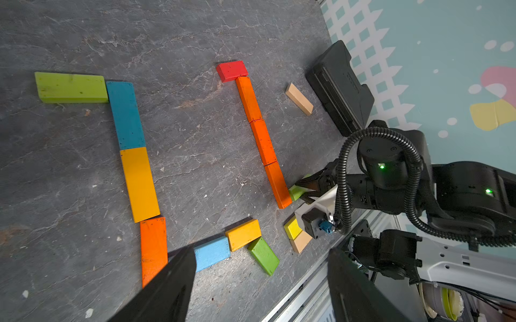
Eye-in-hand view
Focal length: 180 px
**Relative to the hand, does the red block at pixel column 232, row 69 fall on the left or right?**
It's left for the red block at pixel column 232, row 69.

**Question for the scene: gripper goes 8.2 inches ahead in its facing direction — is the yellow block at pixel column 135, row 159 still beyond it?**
no

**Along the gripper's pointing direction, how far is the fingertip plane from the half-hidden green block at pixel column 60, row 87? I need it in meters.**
0.160 meters along the approach axis.

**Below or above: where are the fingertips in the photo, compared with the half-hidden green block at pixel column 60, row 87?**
In the photo, the fingertips are below the half-hidden green block at pixel column 60, row 87.

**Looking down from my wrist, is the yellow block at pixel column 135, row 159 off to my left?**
yes

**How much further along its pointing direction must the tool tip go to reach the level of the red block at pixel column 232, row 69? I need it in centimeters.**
That'd be 33.3 centimeters.

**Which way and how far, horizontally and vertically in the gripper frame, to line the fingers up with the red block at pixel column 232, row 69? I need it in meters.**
Go 0.056 meters left and 0.070 meters up.

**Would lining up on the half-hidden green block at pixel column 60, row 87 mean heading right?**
no

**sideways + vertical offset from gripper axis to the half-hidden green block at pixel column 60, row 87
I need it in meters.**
Shift 0.235 meters left and 0.060 meters up.

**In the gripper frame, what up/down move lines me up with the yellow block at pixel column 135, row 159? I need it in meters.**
The gripper should go 0.023 meters down.

